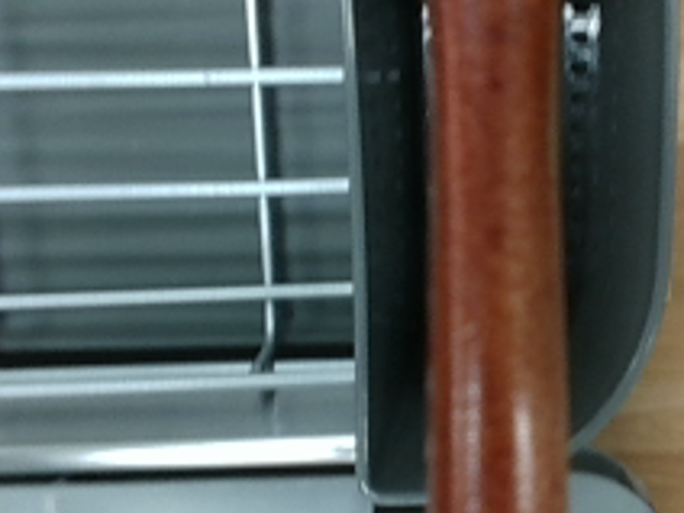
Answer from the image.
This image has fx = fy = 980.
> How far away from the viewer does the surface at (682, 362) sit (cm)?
32.6 cm
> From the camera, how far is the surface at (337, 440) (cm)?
21.4 cm
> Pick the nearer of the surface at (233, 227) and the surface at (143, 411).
the surface at (143, 411)
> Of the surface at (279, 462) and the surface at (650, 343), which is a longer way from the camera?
the surface at (279, 462)
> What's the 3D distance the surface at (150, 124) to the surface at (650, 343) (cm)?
17.3 cm
